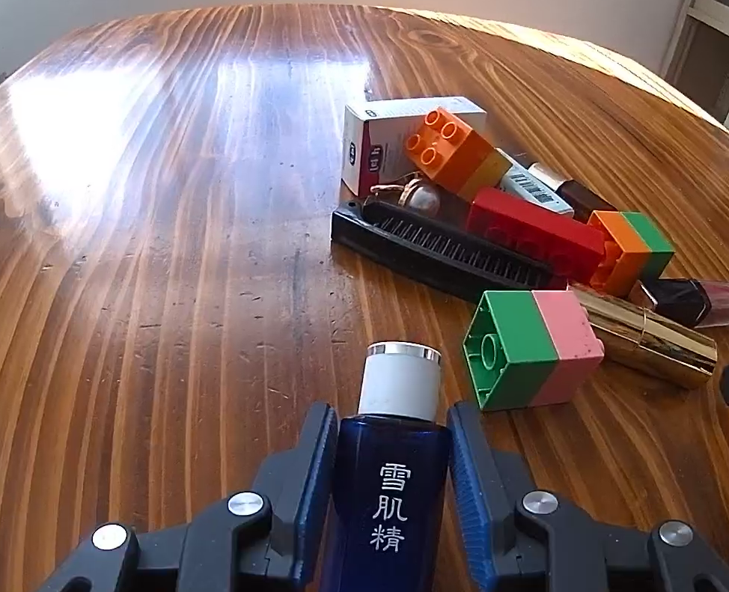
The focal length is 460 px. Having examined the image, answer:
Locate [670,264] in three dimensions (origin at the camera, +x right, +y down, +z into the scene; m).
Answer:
(0.185, -0.019, 0.235)

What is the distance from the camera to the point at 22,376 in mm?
148

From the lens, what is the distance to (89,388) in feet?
0.493

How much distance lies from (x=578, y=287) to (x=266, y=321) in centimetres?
13.0

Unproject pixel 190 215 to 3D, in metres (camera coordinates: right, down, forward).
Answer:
(-0.090, -0.041, 0.223)

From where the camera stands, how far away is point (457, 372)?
172mm

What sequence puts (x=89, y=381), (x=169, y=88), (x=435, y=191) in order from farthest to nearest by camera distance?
(x=169, y=88), (x=435, y=191), (x=89, y=381)

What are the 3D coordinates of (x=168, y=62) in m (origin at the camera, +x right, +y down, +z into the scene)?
(-0.200, -0.235, 0.393)

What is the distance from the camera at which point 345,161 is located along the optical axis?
0.797 ft

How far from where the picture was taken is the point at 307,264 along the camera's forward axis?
0.205 m

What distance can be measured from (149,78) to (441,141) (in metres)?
0.308

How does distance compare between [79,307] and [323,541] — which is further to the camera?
[79,307]

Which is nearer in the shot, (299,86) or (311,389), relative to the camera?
(311,389)

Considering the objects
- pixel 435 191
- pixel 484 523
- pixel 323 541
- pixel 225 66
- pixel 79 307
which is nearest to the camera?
pixel 484 523

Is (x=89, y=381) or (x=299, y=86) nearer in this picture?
(x=89, y=381)

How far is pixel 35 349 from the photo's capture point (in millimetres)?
158

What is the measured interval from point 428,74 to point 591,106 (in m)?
0.175

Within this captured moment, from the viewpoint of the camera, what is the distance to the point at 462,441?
9.9cm

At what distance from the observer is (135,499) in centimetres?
12.5

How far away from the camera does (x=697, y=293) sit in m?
0.186

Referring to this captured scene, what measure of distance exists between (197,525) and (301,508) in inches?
0.76

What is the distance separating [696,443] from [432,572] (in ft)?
0.454

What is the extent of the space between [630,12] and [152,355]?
1602 millimetres
